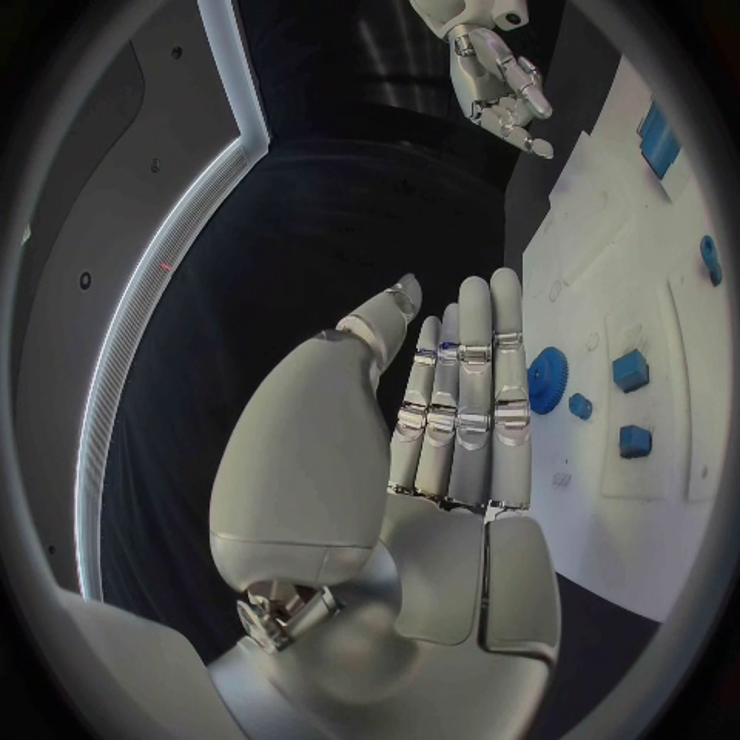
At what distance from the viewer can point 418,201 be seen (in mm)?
790

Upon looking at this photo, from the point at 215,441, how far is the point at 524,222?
3.280 feet

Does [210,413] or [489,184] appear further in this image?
[489,184]

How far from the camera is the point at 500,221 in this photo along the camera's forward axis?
76.1cm

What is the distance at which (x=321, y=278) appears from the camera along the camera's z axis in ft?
2.277

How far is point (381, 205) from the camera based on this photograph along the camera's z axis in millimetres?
785

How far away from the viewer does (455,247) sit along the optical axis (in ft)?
2.353

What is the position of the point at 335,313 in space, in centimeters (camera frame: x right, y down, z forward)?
(-12.0, -14.6, 65.6)

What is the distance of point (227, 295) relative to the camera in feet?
2.322

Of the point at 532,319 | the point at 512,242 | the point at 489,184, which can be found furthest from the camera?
the point at 489,184

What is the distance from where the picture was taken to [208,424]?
58.6 centimetres

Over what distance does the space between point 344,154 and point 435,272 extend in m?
0.814

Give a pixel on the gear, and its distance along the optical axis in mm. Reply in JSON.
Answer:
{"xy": [548, 373], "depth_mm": 170}

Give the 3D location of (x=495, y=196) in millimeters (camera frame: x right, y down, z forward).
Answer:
(621, -702, 806)

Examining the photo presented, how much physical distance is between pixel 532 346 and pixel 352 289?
1.831 ft

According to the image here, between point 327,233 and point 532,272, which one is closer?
point 532,272

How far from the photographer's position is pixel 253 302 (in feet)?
2.254

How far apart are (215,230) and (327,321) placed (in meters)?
0.851
